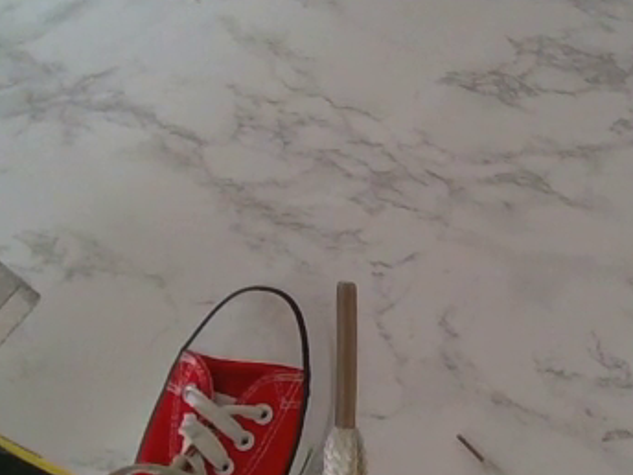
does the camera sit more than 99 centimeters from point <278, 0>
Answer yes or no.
no

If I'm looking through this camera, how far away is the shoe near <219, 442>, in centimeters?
about 33.2 centimeters

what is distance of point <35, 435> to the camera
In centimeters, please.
about 41.7 centimeters

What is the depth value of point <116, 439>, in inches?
about 15.8 inches

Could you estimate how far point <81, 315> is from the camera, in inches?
about 18.0 inches

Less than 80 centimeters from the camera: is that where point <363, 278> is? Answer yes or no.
yes

